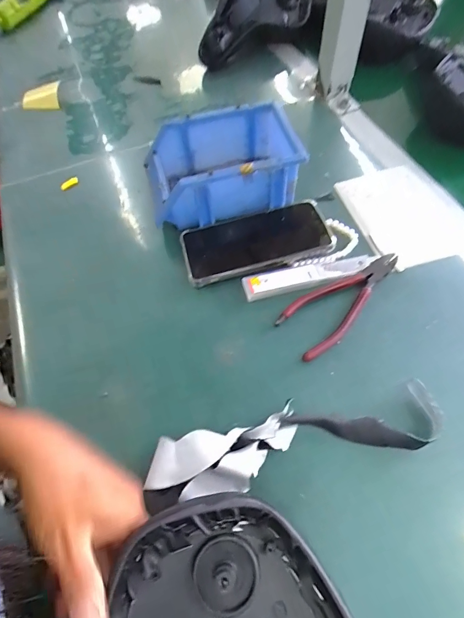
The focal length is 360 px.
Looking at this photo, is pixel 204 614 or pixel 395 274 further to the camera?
pixel 395 274

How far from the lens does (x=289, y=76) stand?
0.75m

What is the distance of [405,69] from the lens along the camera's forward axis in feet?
2.18

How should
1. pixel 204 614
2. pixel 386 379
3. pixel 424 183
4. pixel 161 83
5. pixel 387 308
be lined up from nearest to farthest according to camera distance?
1. pixel 204 614
2. pixel 386 379
3. pixel 387 308
4. pixel 424 183
5. pixel 161 83

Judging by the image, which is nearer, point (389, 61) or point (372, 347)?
point (372, 347)

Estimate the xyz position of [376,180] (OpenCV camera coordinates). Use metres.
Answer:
(0.192, -0.171, 0.475)

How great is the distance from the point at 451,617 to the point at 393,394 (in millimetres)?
157

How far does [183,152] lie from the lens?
1.569 ft

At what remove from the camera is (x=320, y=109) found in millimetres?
585

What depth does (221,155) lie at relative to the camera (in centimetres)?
49.2

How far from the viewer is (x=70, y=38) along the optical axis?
862 millimetres

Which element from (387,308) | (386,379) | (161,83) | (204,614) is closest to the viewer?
(204,614)

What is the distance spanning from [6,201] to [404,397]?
576 mm

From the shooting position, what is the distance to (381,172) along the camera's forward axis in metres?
0.48

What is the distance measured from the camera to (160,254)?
440 mm

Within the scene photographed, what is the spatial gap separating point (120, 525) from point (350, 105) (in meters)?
0.63

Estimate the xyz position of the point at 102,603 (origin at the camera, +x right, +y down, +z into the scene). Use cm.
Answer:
(-7.1, 16.1, 19.5)

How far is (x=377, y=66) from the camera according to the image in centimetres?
65.8

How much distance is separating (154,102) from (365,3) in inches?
13.82

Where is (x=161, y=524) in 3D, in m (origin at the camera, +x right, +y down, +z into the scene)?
(-0.044, 0.134, 0.221)

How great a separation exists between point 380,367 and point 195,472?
191mm

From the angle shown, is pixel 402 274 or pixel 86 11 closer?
pixel 402 274

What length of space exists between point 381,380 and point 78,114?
0.62 m
